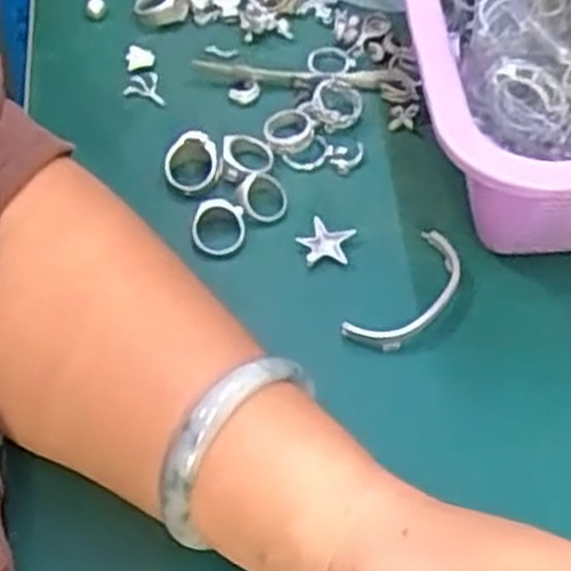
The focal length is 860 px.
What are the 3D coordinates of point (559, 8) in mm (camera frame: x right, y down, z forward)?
(101, -101, 336)

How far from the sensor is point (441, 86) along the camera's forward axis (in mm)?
320

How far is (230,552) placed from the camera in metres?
0.262

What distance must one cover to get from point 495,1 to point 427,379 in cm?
15.1

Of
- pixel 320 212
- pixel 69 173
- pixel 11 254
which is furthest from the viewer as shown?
pixel 320 212

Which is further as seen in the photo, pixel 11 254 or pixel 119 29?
pixel 119 29

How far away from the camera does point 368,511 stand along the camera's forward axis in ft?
0.746

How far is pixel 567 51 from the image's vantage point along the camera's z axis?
0.333 metres

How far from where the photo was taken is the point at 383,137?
42.0 cm

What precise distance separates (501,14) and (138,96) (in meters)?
0.174

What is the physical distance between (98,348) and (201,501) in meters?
0.060

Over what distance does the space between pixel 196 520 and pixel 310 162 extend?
0.202 m

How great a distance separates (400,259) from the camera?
376 millimetres

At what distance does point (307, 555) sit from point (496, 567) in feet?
0.169

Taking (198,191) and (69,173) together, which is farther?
(198,191)

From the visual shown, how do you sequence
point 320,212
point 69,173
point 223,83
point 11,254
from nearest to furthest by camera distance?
point 11,254 → point 69,173 → point 320,212 → point 223,83

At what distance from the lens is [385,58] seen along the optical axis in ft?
1.457

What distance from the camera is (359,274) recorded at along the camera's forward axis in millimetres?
373

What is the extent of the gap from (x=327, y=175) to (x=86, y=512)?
190 millimetres

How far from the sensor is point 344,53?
44.6 cm

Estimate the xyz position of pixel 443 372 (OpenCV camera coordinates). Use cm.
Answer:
(6.4, 3.6, 34.7)

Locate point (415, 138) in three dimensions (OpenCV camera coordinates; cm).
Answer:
(6.1, -6.8, 41.9)

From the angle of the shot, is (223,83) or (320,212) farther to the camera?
(223,83)
